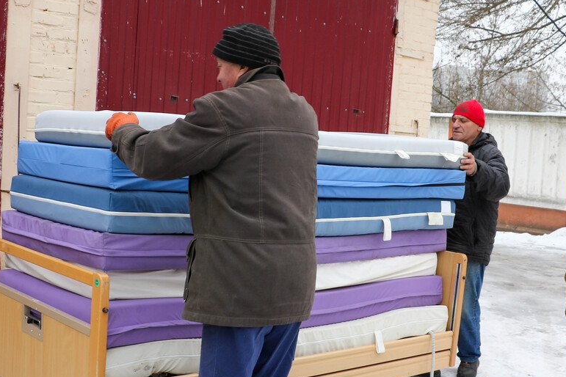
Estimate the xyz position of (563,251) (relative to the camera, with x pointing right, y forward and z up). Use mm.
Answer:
(4384, 12264, -987)

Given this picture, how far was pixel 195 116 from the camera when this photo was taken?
113 inches

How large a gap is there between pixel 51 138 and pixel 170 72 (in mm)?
2753

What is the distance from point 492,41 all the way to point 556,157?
3056 millimetres

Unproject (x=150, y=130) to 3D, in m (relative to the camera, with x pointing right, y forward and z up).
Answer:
(-0.55, 3.40, 0.24)

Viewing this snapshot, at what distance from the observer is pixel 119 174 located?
325 centimetres

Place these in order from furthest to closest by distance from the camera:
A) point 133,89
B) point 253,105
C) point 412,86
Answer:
point 412,86
point 133,89
point 253,105

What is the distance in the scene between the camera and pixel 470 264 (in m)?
5.20

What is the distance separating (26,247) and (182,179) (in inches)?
37.7

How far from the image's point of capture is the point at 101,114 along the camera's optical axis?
138 inches

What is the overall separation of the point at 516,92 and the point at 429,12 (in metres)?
16.8

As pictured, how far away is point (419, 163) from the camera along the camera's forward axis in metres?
4.38

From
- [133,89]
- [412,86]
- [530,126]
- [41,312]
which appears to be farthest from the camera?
[530,126]

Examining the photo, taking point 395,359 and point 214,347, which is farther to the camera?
point 395,359

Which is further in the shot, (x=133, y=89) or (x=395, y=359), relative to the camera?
(x=133, y=89)

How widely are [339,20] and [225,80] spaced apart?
15.7 feet

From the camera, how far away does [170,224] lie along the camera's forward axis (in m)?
3.40

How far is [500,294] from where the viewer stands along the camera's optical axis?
327 inches

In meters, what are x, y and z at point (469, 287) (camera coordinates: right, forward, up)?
(1.23, 5.20, -0.65)

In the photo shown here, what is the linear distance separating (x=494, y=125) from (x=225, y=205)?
13.2m

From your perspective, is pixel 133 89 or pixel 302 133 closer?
pixel 302 133

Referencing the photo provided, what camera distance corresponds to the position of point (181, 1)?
256 inches

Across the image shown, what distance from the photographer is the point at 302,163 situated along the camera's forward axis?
3.07 metres
